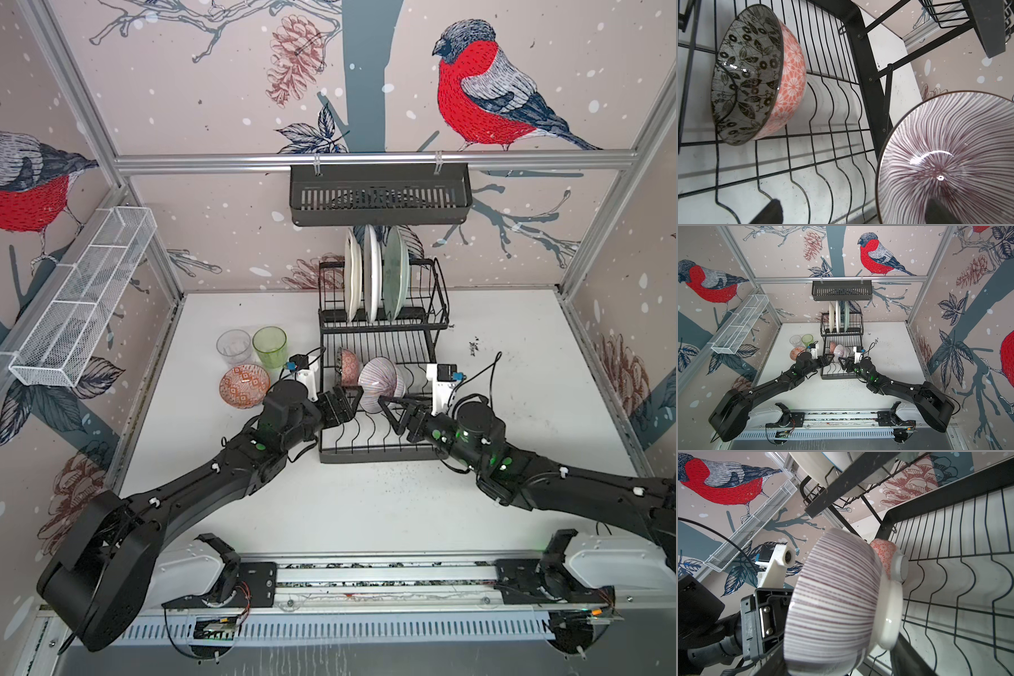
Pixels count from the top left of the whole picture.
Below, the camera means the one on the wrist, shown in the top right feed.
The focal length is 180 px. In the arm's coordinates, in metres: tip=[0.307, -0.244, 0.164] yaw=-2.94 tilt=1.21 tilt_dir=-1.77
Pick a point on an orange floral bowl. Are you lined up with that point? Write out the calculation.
Orange floral bowl: pixel (761, 73)
Spot straight below the gripper: (743, 217)
Gap right in the picture ≈ -0.033 m (measured parallel to the ground, though from here the point appears right of the landing spot)
Gap up in the picture ≈ 0.134 m
Picture right, in the arm's axes = (cos(yaw), sin(yaw)) = (cos(-2.94), sin(-2.94)) = (-0.980, -0.200)
Picture up, in the arm's axes = (-sin(yaw), cos(yaw)) = (0.200, -0.980)
Move = gap right × picture right + gap up × picture up = -0.033 × (-0.980, -0.200) + 0.134 × (0.200, -0.980) = (0.059, -0.125) m
Goal = tip + move = (0.307, -0.244) + (0.059, -0.125) = (0.366, -0.369) m
Length of the move = √(0.059² + (-0.125)²) = 0.138 m
Lined up (within 0.02 m)? 0.138 ≥ 0.02, so no
